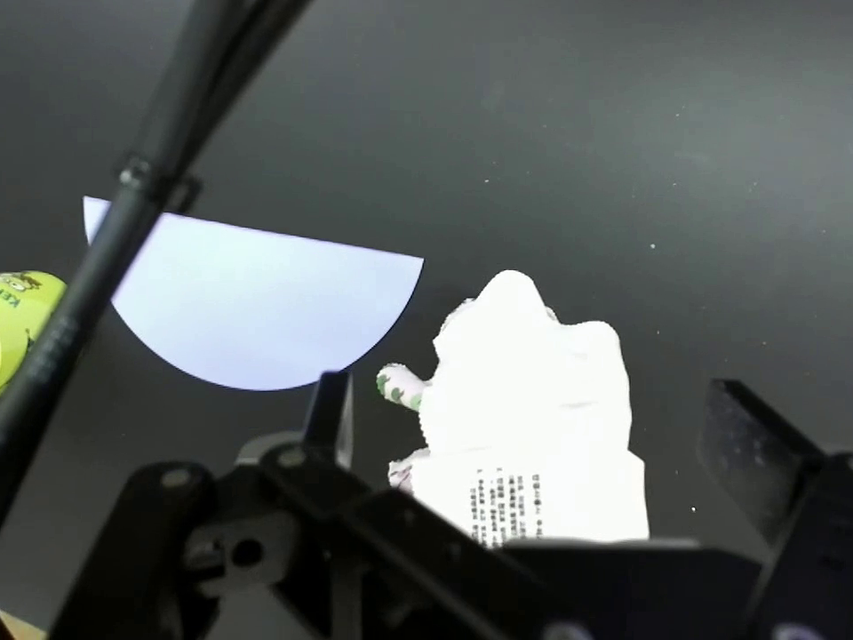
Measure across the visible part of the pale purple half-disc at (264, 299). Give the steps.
Physical size ≈ 12.0 cm
Endpoints: (248, 389), (276, 233)
Size in pixels = √((276 - 248)² + (389 - 233)²) = 158 px
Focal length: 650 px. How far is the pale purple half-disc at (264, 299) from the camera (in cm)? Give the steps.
Distance = focal length · physical size / size in pixels = 650 · 12.0 / 158 = 49.4 cm
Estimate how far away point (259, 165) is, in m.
0.470
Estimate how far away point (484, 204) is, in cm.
45.5
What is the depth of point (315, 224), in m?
0.472
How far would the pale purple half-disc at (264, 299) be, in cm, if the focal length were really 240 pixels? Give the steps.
Distance = focal length · physical size / size in pixels = 240 · 12.0 / 158 = 18.2 cm
